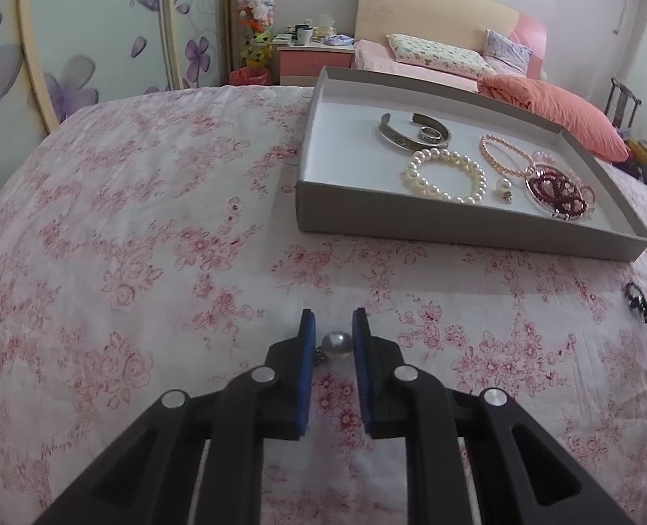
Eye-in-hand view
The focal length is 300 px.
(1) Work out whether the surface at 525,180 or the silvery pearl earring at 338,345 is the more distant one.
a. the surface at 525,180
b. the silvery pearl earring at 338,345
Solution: a. the surface at 525,180
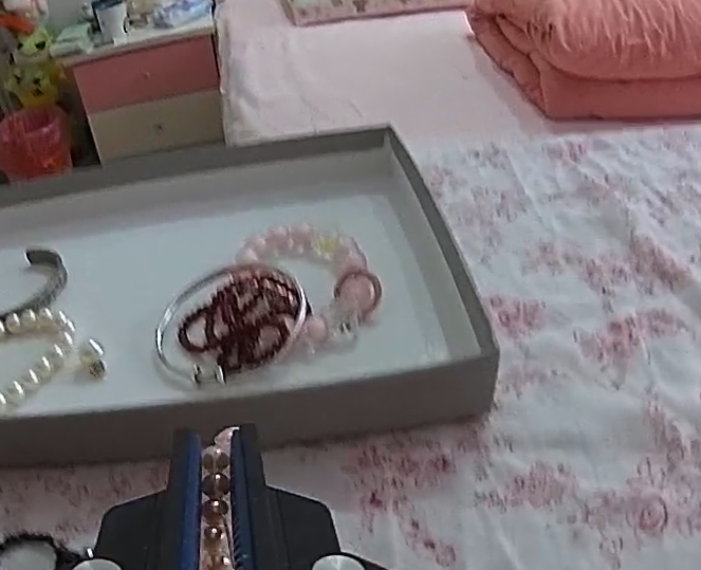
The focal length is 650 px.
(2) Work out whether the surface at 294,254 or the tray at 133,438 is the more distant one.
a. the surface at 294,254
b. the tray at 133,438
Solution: a. the surface at 294,254
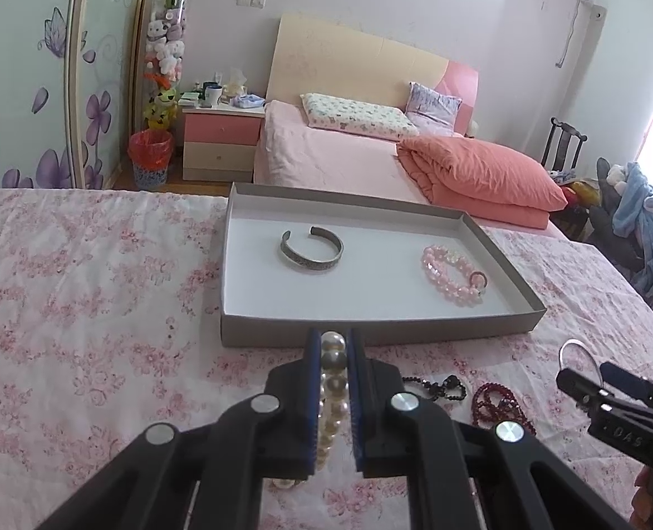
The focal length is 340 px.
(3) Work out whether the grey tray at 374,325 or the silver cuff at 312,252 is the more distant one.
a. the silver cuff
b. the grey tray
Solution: a. the silver cuff
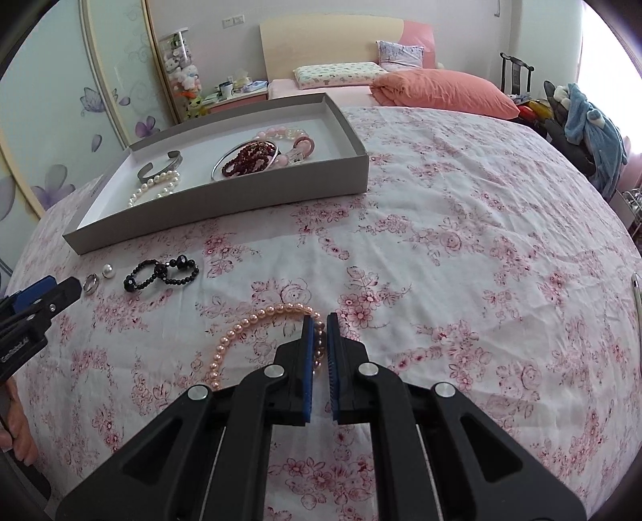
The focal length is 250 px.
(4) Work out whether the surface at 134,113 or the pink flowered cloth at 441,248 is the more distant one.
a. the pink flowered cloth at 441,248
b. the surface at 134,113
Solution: b. the surface at 134,113
